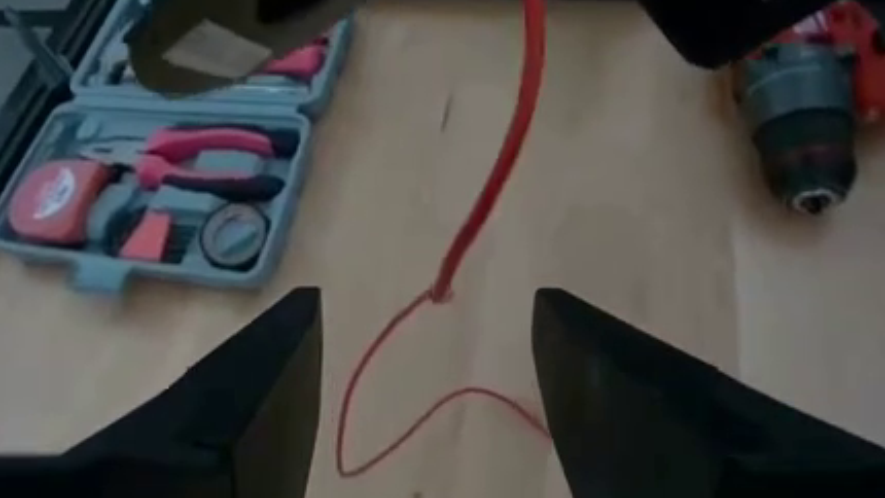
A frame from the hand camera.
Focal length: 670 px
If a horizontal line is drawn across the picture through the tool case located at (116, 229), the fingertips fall below it.
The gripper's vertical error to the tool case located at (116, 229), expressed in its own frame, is 104 millimetres down.
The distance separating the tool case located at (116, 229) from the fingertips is 359 millimetres.
